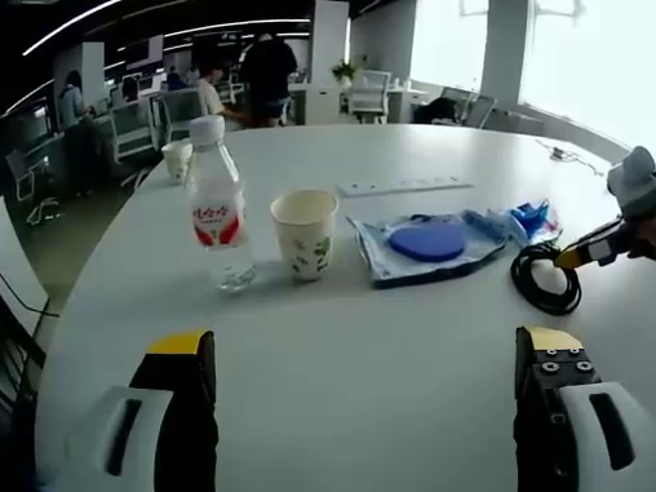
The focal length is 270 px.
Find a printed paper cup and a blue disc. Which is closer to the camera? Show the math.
Printed paper cup: at (305, 231), depth: about 25.2 cm
Blue disc: at (425, 242), depth: about 34.5 cm
Compare the depths: 25.2 < 34.5
Closer: printed paper cup
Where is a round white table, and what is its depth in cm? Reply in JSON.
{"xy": [344, 389], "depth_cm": 18.5}
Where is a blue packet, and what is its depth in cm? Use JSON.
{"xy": [527, 218], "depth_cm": 38.9}
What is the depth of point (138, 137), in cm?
188.1
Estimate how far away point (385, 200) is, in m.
0.466
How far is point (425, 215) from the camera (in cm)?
41.5
